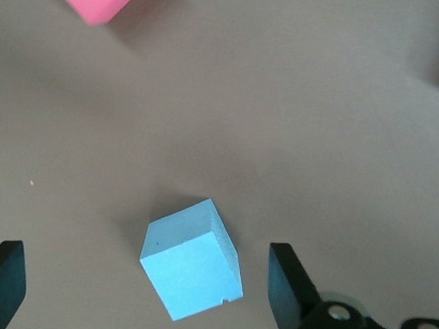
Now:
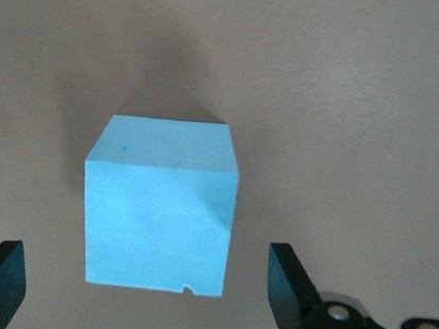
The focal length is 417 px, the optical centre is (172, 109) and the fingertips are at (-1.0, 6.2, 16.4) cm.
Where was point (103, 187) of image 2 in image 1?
[155, 268]
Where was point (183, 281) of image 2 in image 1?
[221, 295]
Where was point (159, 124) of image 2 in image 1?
[173, 218]
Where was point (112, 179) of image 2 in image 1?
[157, 262]
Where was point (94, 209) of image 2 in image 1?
[157, 281]
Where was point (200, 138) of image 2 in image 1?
[197, 215]
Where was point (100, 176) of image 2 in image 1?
[151, 264]
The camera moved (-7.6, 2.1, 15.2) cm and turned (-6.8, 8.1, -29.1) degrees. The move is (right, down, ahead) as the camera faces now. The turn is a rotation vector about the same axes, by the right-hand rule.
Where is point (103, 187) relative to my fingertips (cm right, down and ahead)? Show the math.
Same point in image 1: (155, 268)
Lens distortion: small
With the camera's turn undone = (155, 268) rotated by (6.8, -8.1, 29.1) degrees = (36, 177)
Shift in x = 36 - 103 = -67 px
Pixels from centre = 36 - 172 = -136 px
Depth = (focal length · move right - pixels from centre · move ahead) / shift = (417 · (-7.6) - (-136) · 15.2) / (-67) = (-3169.2 - (-2067.2)) / (-67) = -1102 / (-67) = 16.4 cm
Right of the camera = (x - centre x) · depth / focal length = (103 - 172) · 16.4 / 417 = -2.7 cm
Down from the camera = (y - centre y) · depth / focal length = (187 - 109) · 16.4 / 417 = 3.1 cm
From the fingertips = (right, down, depth) - fingertips = (-2.7, 3.1, 16.4) - (-1.0, 6.2, 16.4) = (-1.7, -3.1, 0.0) cm
Is that point where the fingertips would close? no
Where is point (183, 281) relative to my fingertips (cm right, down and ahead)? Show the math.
Same point in image 1: (221, 295)
Lens distortion: small
With the camera's turn undone = (221, 295) rotated by (6.8, -8.1, 29.1) degrees = (82, 227)
Shift in x = 82 - 183 = -101 px
Pixels from centre = 82 - 172 = -90 px
Depth = (focal length · move right - pixels from centre · move ahead) / shift = (417 · (-7.6) - (-90) · 15.2) / (-101) = (-3169.2 - (-1368)) / (-101) = -1801.2 / (-101) = 17.8 cm
Right of the camera = (x - centre x) · depth / focal length = (183 - 172) · 17.8 / 417 = 0.5 cm
Down from the camera = (y - centre y) · depth / focal length = (281 - 109) · 17.8 / 417 = 7.3 cm
From the fingertips = (right, down, depth) - fingertips = (0.5, 7.3, 17.8) - (-1.0, 6.2, 16.4) = (1.5, 1.1, 1.4) cm
Is that point where the fingertips would close? maybe
